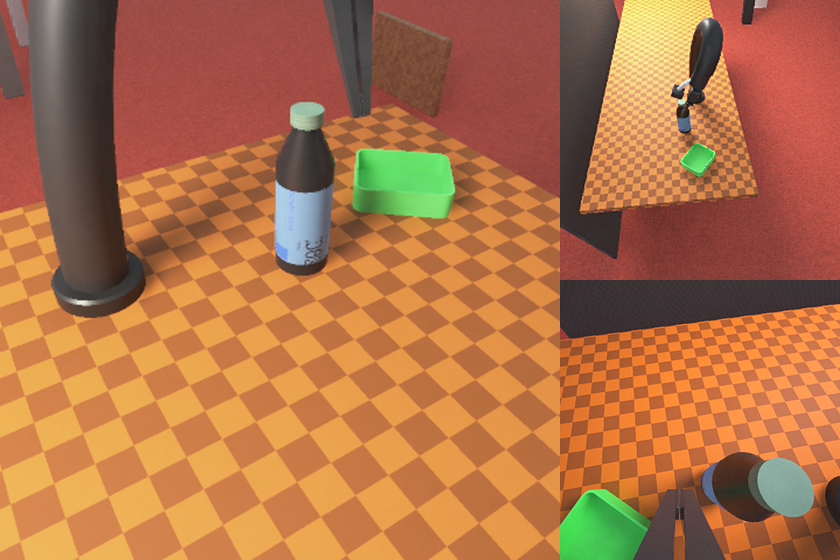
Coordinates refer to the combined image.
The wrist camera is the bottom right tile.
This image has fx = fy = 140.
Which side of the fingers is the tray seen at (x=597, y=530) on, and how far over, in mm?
Left: 122 millimeters.
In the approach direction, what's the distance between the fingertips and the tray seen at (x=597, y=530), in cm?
11.7 centimeters.
